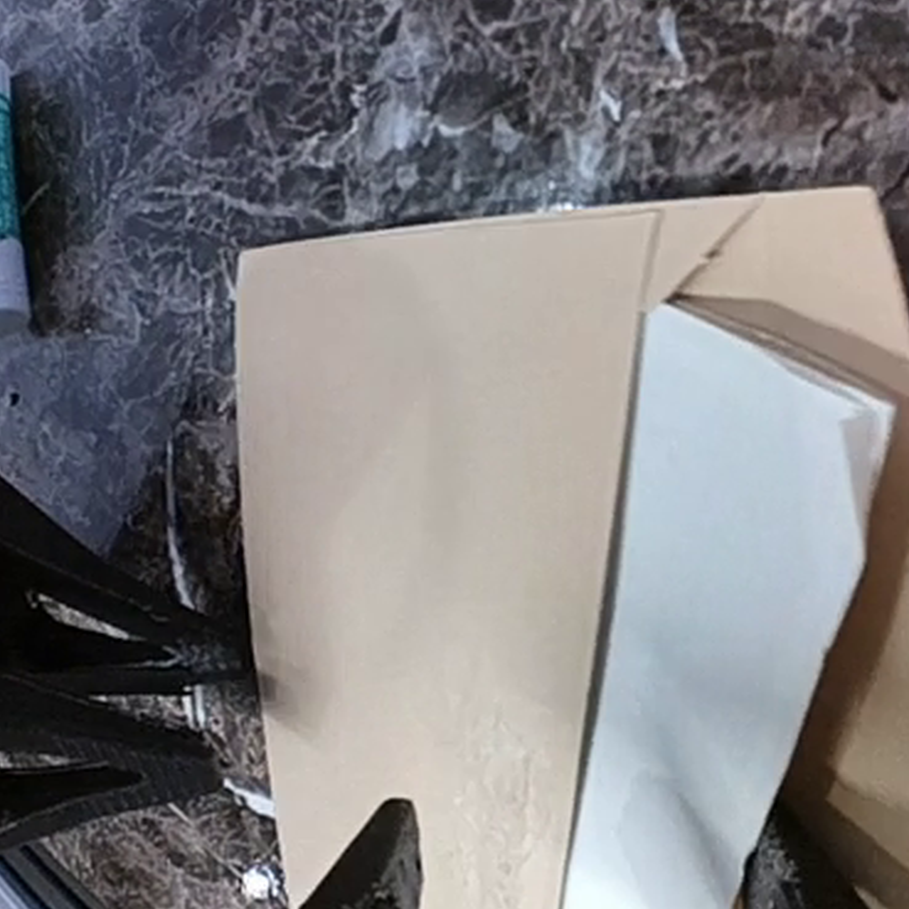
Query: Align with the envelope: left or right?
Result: Left.
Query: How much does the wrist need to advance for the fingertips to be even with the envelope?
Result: 6.2cm.
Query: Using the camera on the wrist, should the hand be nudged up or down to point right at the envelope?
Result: Up.
